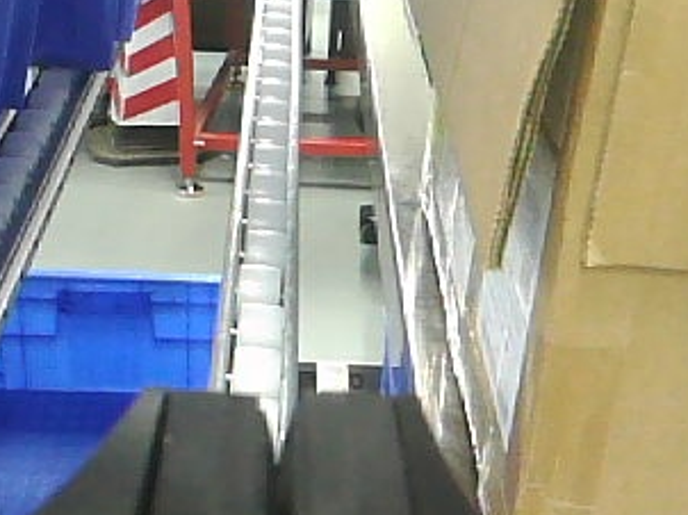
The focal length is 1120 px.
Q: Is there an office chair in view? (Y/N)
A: N
